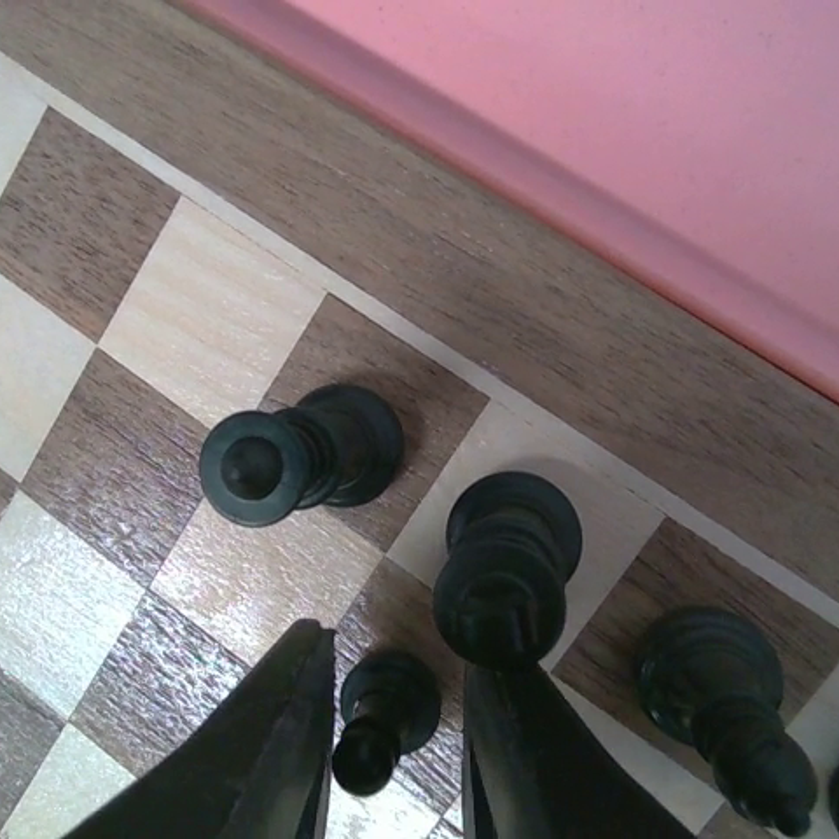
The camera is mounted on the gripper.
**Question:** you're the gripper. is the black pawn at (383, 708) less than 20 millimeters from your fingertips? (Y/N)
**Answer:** Y

